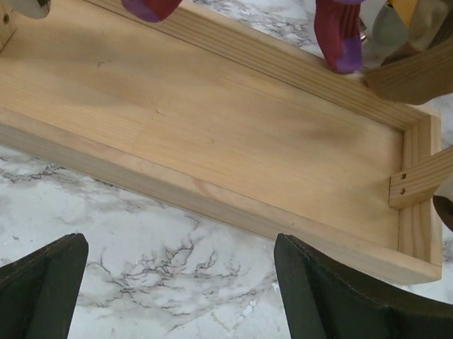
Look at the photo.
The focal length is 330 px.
Operator: L/R offset to the maroon sock near (336, 18) from the tips?
1) right by 16.2 cm
2) left by 16.2 cm
Robot: 1
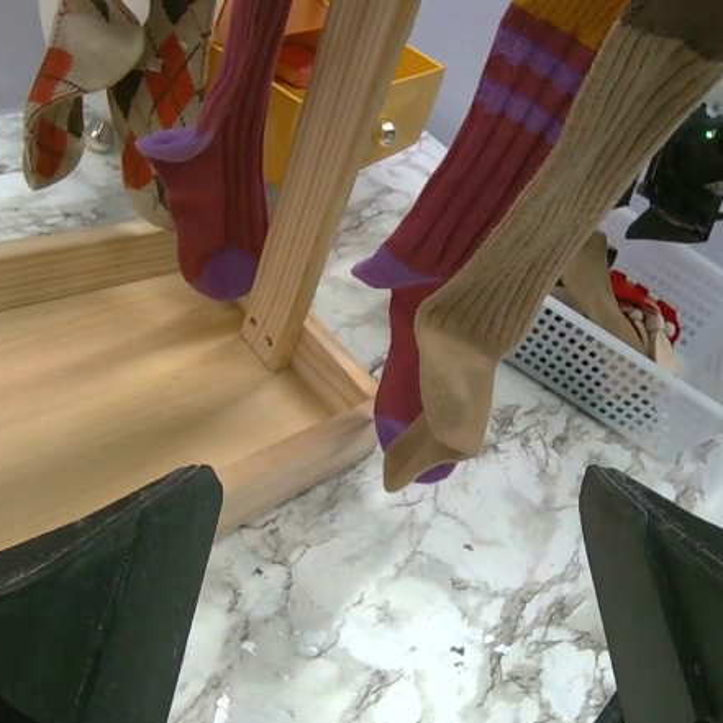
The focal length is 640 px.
Operator: L/R offset to the limp tan-brown fabric sock near (668, 50) from the tips?
1) left by 7.1 cm
2) right by 7.1 cm
Robot: 2
